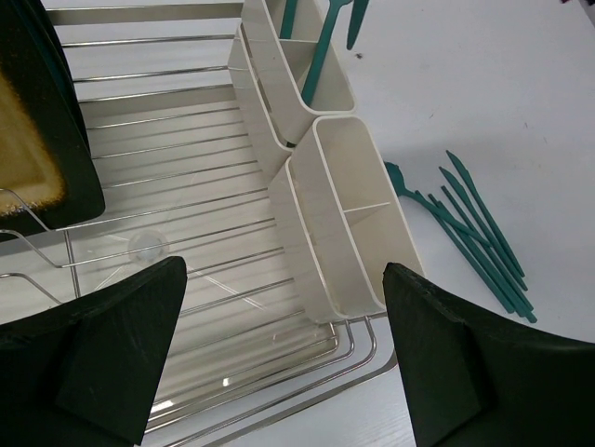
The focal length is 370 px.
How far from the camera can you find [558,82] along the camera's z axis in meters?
0.602

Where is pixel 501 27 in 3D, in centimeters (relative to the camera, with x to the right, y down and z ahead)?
(34.2, -33.4, 60.6)

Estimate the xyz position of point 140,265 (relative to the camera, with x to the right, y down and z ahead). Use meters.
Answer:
(-0.143, 0.036, 0.333)

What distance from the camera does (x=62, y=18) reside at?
0.255 m

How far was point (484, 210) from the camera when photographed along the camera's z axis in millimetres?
477

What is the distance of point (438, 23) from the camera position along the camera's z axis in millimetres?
566

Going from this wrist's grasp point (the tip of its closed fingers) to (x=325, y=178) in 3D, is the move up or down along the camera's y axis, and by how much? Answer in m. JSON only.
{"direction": "up", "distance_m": 0.046}

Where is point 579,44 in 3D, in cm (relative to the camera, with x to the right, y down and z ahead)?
(50.7, -32.8, 65.1)

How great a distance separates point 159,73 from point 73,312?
381 mm

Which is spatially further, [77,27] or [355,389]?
[77,27]

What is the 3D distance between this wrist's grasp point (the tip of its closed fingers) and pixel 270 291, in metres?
0.215

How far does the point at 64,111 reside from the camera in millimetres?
216

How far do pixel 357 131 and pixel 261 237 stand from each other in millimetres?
163

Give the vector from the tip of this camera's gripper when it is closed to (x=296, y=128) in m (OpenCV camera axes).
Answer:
(0.005, -0.084, 0.101)

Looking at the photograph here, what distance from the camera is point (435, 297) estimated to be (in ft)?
0.332

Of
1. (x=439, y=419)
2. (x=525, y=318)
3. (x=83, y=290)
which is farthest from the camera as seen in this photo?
(x=525, y=318)

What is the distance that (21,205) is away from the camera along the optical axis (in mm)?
251

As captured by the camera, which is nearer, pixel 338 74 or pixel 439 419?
pixel 439 419

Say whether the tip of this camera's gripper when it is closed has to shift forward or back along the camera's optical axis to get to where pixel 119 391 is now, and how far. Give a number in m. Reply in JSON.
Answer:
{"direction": "back", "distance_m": 0.052}

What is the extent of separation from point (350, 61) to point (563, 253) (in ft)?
1.288

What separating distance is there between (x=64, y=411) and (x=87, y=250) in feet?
0.938

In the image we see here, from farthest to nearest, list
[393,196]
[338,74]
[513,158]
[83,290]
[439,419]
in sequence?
[513,158], [83,290], [338,74], [393,196], [439,419]

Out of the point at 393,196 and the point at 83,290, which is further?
the point at 83,290

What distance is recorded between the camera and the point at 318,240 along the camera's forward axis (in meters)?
0.248

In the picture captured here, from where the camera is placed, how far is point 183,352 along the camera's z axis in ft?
1.051

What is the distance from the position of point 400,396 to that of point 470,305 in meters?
0.328

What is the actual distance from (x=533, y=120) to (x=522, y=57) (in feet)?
0.403
